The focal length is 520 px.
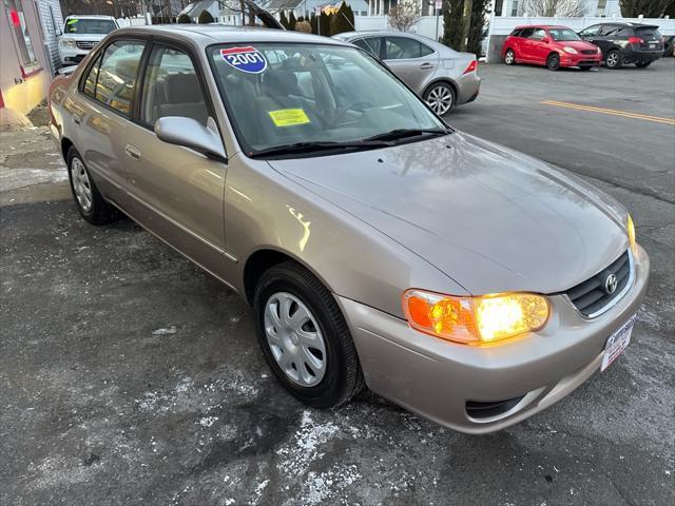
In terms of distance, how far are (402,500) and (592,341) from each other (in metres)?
0.96

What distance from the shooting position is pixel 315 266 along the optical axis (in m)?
2.11

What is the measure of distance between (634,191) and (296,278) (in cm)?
494

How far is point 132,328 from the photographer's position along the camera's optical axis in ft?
10.2

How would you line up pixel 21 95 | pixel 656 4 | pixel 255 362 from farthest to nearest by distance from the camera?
pixel 656 4
pixel 21 95
pixel 255 362

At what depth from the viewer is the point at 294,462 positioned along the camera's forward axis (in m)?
2.19

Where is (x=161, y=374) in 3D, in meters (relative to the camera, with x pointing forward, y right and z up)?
(2.71, -0.91, -0.63)

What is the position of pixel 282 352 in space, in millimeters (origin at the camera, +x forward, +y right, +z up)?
(2525, -267, -481)

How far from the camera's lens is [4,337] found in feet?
9.86

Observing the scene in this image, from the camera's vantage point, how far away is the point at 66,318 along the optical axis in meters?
3.20

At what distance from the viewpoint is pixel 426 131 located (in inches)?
124

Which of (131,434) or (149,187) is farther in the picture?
(149,187)

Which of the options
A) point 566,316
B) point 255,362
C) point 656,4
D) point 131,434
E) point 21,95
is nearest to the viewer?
point 566,316

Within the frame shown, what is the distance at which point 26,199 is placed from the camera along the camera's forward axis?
5.19m

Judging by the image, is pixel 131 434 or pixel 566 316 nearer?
pixel 566 316

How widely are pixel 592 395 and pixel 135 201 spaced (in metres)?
2.93

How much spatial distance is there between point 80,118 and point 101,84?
0.33 meters

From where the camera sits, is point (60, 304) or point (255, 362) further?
point (60, 304)

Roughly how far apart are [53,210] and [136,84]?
2.20 m

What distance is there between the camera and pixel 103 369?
275cm

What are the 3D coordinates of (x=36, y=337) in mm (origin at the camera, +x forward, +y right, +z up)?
(3010, -1731, -488)

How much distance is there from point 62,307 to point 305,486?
212 cm

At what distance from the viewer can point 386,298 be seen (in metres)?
1.94
